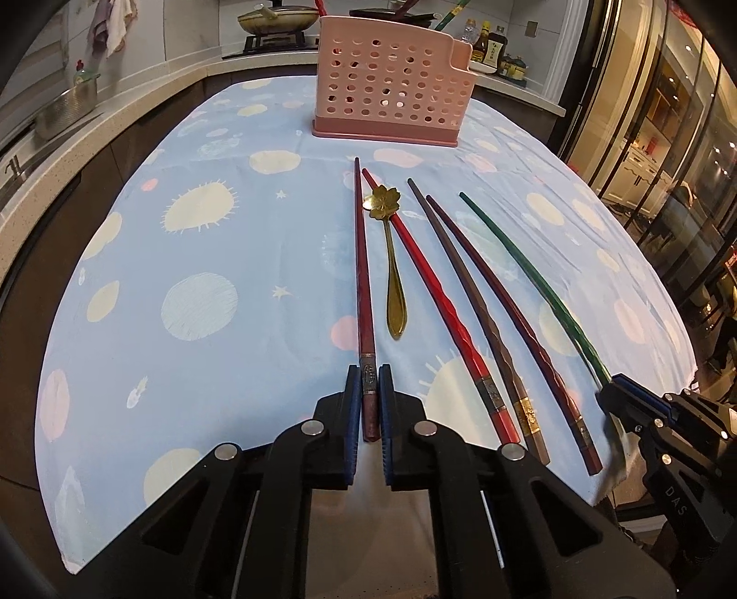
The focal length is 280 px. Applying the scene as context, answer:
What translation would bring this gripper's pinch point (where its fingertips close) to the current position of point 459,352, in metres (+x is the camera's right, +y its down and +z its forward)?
(0.048, -0.007, 0.011)

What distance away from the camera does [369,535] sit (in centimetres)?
8.5

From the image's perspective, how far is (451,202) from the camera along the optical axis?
0.225m

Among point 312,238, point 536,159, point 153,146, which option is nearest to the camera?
point 312,238

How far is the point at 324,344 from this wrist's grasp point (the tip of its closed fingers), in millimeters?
26

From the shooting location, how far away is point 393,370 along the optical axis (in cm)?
13.2

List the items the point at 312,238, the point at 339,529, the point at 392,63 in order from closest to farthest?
the point at 339,529 < the point at 312,238 < the point at 392,63

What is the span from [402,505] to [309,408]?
0.059 meters

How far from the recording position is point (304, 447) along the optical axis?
6.6 centimetres

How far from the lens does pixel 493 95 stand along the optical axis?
739 millimetres

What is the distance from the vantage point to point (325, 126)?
27.4 cm

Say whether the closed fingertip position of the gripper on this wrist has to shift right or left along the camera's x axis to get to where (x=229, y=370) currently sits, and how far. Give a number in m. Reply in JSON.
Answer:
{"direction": "left", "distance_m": 0.066}

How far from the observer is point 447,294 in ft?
0.538

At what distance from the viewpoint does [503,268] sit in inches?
7.31

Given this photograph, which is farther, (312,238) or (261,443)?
(312,238)

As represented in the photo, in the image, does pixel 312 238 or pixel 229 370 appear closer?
pixel 229 370

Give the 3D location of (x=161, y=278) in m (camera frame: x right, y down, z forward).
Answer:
(-0.131, -0.013, 0.144)

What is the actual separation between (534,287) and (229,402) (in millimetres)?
202

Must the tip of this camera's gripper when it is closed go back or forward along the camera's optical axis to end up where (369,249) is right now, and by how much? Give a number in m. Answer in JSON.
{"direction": "forward", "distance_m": 0.048}

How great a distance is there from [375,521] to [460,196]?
0.808 ft

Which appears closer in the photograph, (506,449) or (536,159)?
(506,449)

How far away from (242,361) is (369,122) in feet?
0.917

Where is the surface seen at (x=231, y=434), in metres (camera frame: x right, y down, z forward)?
(-0.060, 0.059, 0.103)

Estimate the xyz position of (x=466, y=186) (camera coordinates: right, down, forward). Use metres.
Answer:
(0.094, -0.108, 0.247)

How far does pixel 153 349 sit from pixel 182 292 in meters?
0.039

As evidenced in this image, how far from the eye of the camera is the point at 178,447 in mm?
93

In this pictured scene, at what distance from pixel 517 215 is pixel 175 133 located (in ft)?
1.448
